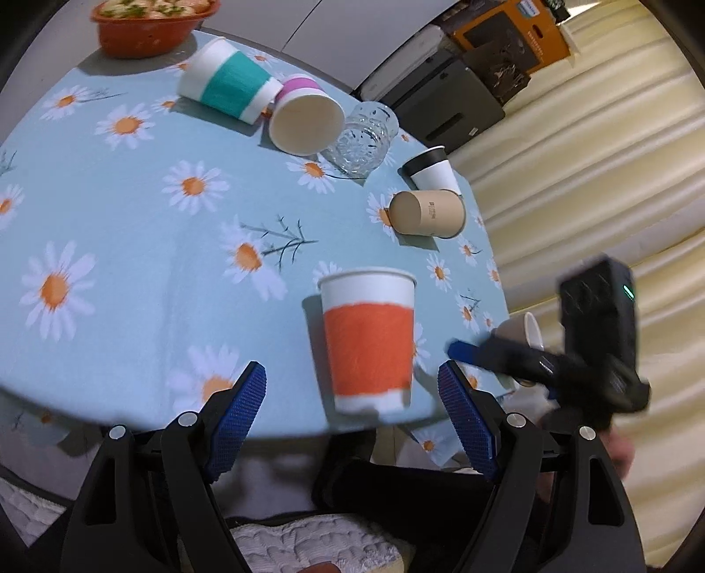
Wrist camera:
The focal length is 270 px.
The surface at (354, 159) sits 0.292 m from the camera.
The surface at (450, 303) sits 0.351 m from the camera.
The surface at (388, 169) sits 0.369 m from the camera.
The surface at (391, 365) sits 0.169 m from the camera.
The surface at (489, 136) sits 1.019 m from the camera.
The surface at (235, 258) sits 0.184 m from the camera.
